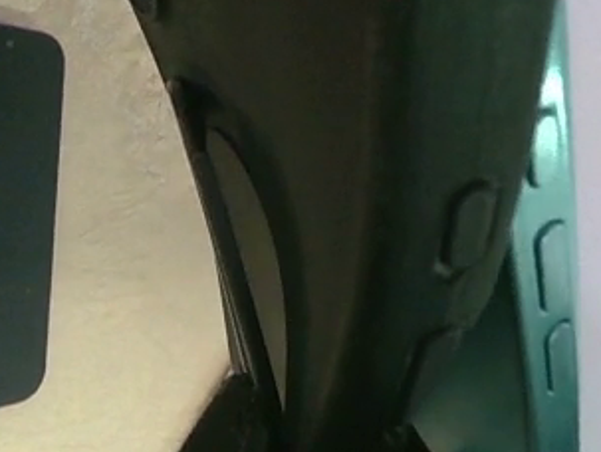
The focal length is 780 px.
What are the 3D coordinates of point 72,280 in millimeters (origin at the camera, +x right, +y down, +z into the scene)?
(-98, 23, 338)

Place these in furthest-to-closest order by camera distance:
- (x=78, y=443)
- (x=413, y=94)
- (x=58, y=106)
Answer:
(x=78, y=443) > (x=58, y=106) > (x=413, y=94)

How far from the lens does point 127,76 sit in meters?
0.359

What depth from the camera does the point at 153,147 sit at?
1.238ft

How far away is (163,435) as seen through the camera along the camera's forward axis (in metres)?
0.397

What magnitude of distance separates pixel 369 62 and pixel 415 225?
1.1 centimetres

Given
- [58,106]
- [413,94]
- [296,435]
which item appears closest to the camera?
[413,94]

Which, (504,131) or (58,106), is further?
(58,106)

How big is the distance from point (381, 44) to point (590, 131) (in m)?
0.748

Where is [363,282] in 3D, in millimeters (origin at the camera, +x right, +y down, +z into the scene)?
(4, 4, 53)

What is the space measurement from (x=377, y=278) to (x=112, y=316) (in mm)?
324

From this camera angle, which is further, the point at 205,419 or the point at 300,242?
the point at 205,419

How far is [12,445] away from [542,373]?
0.914 feet

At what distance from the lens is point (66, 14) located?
0.324 meters

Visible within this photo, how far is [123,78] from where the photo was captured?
35.8 cm

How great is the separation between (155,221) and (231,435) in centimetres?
31.3

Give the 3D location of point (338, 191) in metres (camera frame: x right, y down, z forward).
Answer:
(0.002, -0.002, 0.051)

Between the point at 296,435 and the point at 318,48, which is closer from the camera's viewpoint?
the point at 318,48

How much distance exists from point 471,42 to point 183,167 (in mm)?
363

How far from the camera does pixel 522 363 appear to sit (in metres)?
0.086

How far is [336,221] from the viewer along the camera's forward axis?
2.07 inches

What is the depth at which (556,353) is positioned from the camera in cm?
8.5

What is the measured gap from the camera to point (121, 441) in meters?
0.371
